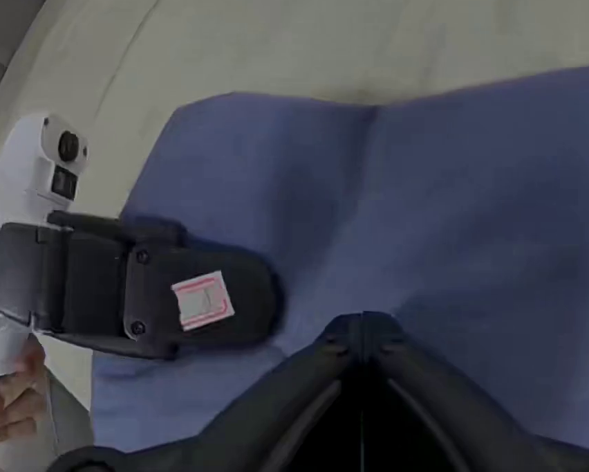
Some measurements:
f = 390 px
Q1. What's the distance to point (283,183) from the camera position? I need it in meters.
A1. 0.180 m

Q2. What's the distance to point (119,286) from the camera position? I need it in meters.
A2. 0.142 m

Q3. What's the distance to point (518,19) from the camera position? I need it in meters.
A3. 0.148 m

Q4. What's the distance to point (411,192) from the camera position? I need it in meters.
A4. 0.158 m

